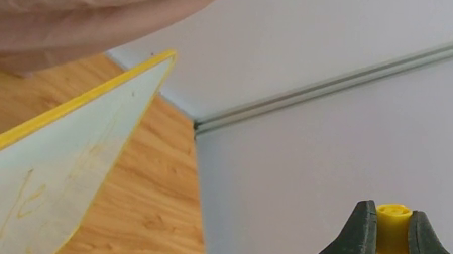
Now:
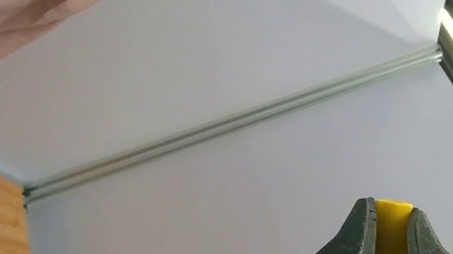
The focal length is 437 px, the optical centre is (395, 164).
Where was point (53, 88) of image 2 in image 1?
[223, 36]
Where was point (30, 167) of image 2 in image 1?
[199, 105]
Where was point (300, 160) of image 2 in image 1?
[428, 117]
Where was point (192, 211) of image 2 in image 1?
[326, 156]
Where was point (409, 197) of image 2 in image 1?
out of view
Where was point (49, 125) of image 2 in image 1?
[217, 69]
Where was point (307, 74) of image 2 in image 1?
[443, 30]
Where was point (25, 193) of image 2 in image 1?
[195, 126]
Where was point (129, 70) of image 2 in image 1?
[284, 21]
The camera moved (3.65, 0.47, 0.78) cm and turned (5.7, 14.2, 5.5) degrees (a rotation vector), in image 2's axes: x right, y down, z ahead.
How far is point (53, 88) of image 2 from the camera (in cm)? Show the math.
In image 1: (223, 36)
Lens distortion: too large to triangulate
Depth by eye ≈ 70.4 cm
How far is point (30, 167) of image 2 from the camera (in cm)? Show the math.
In image 1: (199, 105)
Lens distortion: too large to triangulate
Depth by eye ≈ 82.9 cm
